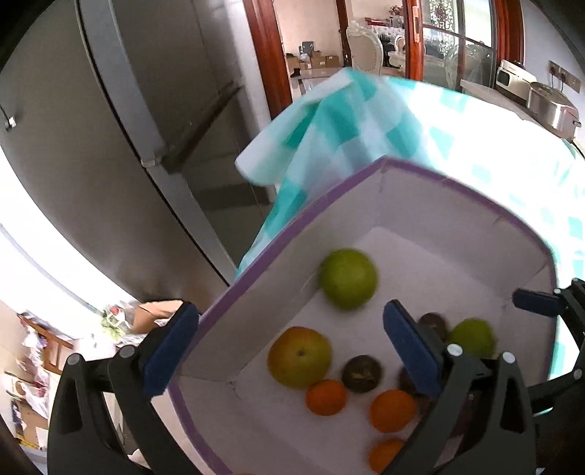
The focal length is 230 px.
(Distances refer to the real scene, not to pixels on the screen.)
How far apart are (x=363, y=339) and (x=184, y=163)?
41.2cm

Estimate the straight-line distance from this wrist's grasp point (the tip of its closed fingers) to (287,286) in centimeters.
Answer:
8.5

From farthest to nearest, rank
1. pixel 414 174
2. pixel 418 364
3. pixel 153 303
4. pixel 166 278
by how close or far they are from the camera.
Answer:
pixel 153 303
pixel 166 278
pixel 414 174
pixel 418 364

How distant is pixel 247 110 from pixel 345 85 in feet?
2.98

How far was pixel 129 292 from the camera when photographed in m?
0.81

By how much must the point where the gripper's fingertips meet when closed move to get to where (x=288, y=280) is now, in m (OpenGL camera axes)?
(-0.003, -0.002, -0.080)

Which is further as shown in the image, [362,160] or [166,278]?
[166,278]

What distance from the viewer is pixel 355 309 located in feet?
0.80

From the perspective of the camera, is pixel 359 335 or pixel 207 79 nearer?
pixel 359 335

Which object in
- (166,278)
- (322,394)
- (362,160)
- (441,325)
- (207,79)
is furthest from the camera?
(166,278)

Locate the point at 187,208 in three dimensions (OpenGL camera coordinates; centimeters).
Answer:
(-21.4, 6.8, -43.0)

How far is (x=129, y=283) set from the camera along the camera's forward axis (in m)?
0.74

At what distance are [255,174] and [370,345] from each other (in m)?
0.23

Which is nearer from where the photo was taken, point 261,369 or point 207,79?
point 261,369

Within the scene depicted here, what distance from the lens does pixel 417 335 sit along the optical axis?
74mm

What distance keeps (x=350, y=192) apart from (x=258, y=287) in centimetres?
12.8

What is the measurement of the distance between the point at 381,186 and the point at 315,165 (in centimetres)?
9.6

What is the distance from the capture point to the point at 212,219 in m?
0.48

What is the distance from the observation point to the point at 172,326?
8.0cm

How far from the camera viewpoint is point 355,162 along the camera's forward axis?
9.38 inches

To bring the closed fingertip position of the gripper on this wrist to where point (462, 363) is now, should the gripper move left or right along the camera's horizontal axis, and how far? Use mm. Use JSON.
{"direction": "right", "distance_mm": 61}

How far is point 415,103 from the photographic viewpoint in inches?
13.15

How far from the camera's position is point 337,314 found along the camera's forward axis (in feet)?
0.80

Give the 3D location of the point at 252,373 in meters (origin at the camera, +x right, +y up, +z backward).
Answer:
(-0.042, -0.145, -0.213)

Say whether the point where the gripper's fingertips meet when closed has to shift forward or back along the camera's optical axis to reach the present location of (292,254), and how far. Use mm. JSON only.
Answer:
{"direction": "forward", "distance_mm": 67}

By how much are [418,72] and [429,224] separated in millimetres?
1117

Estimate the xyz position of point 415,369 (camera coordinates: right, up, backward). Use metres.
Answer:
(0.049, -0.051, -0.069)
